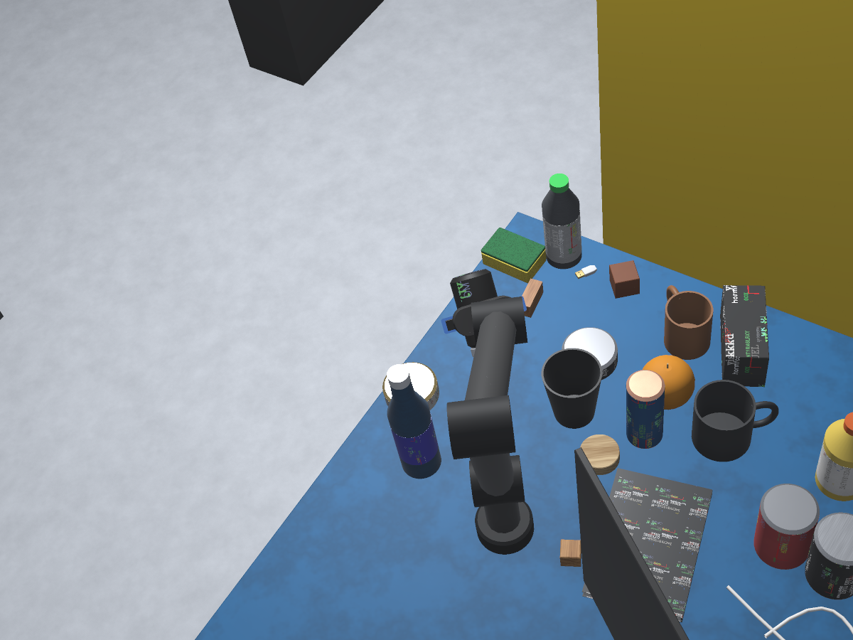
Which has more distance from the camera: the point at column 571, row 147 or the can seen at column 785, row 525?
The point at column 571, row 147.
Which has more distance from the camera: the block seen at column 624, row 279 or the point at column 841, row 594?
The block seen at column 624, row 279.
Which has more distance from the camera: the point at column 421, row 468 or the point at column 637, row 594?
The point at column 421, row 468.
